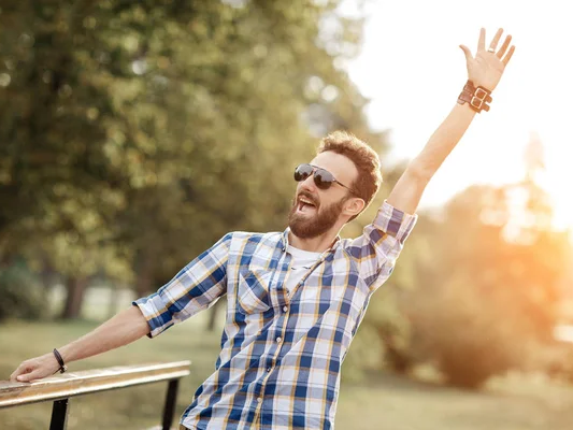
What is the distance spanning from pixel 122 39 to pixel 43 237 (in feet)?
17.0

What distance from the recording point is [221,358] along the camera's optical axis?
98.4 inches

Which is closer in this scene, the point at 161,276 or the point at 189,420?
the point at 189,420

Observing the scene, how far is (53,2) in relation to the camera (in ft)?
30.5

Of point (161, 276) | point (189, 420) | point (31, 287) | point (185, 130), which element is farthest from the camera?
point (31, 287)

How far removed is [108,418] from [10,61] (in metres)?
5.46

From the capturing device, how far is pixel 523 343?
825 inches

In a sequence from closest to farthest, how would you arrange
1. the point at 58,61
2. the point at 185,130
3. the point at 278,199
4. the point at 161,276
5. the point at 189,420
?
the point at 189,420, the point at 58,61, the point at 185,130, the point at 278,199, the point at 161,276

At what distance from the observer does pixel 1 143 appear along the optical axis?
11002 mm

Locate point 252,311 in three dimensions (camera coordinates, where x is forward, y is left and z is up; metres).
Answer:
(2.50, 0.11, -0.32)

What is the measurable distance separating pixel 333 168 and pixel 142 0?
730 centimetres

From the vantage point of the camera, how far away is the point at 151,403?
13.3 meters

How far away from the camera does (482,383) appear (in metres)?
21.4

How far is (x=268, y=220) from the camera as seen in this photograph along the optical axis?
15817 mm

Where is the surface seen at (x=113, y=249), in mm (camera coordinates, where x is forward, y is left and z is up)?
(17682, 4029, -813)

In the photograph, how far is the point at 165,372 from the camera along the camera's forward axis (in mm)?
3337

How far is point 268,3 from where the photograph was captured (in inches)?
431

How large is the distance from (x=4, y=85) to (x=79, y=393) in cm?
980

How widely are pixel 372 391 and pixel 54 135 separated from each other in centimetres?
1132

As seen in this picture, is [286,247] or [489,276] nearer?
[286,247]

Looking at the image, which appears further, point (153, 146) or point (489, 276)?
point (489, 276)

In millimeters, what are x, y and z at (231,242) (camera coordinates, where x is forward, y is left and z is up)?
(2649, 191, -95)

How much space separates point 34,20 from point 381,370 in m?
17.6
